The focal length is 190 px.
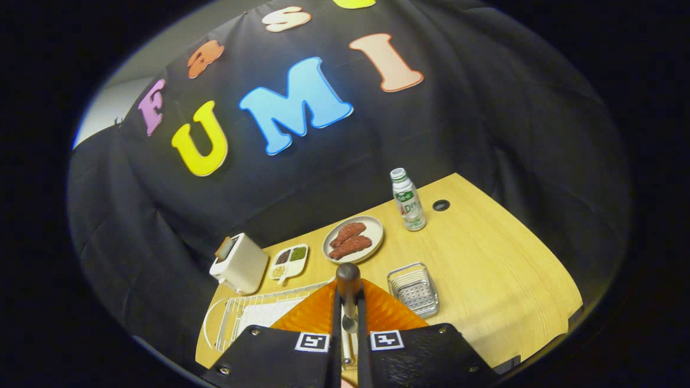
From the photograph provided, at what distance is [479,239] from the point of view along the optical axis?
1.163 ft

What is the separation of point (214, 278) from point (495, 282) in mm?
1358

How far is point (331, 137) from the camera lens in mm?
628

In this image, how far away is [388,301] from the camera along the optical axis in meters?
0.101

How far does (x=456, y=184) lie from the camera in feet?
1.916

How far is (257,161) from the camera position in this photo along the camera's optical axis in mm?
651

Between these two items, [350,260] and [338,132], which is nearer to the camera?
[350,260]

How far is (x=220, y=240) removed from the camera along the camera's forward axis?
0.801m

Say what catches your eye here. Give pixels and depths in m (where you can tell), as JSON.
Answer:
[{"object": "bottle", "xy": [408, 199], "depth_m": 0.444}, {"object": "rack", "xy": [245, 316], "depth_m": 0.426}, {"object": "toaster", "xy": [239, 262], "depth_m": 0.533}, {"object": "basket", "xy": [414, 290], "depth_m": 0.265}, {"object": "orange plate", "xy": [380, 310], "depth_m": 0.091}, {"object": "spoon", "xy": [348, 293]}]

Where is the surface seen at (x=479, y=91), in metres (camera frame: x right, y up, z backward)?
(0.487, 0.450, -0.485)

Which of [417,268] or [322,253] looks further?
[322,253]

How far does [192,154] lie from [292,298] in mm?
737

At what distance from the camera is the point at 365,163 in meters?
0.670

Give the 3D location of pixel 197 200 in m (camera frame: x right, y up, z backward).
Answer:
(-0.671, -0.022, -0.695)

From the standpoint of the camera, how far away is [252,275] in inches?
21.86

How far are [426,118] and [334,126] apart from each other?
12.80 inches

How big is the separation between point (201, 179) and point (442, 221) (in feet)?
2.965

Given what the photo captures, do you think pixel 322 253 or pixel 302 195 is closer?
pixel 322 253
